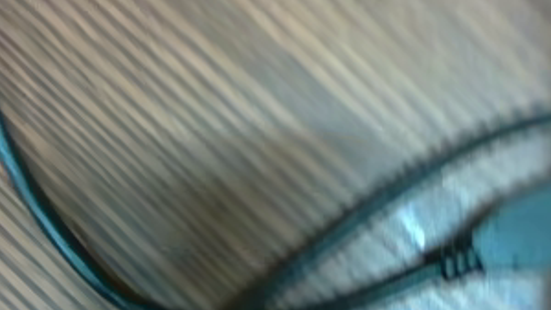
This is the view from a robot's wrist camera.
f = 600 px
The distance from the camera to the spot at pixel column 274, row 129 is 131mm.
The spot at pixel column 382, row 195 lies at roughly 128mm from the camera.
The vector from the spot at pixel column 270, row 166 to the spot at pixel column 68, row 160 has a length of 44mm.
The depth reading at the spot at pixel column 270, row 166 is 129mm.
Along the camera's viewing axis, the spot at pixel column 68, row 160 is 130mm out.
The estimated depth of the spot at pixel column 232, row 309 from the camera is 124mm.
